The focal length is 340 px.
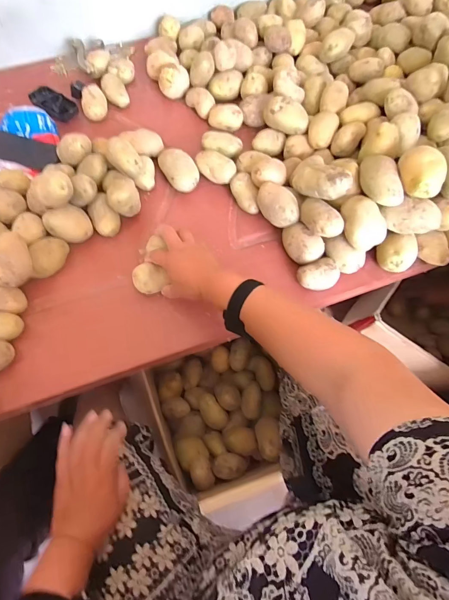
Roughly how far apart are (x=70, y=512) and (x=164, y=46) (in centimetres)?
88.8

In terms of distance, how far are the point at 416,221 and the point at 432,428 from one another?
389 millimetres

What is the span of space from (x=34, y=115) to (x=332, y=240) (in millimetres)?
626

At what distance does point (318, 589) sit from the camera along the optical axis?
22.4 cm

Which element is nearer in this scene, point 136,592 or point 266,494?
point 136,592

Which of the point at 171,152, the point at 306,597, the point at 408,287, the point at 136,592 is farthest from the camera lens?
the point at 408,287

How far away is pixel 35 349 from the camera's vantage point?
1.751 feet

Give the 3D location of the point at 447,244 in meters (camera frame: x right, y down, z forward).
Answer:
(0.375, -0.095, 0.604)

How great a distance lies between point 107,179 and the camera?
614 mm

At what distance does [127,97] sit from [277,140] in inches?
13.30

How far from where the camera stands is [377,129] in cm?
58.8

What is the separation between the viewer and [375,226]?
0.553 metres

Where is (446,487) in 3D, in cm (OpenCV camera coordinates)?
(13.4, 11.5, 21.8)

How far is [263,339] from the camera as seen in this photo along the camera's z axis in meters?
0.428

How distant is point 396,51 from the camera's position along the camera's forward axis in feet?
2.474

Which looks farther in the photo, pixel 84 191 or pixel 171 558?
pixel 84 191

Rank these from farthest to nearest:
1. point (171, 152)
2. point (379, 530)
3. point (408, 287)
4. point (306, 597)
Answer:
point (408, 287), point (171, 152), point (379, 530), point (306, 597)

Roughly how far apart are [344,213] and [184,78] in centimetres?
45.3

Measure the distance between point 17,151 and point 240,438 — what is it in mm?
887

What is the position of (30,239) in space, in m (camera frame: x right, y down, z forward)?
(-0.332, -0.103, 0.557)

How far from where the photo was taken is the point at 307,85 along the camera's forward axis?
701mm

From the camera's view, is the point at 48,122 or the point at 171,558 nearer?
the point at 171,558

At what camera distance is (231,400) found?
70.2 cm
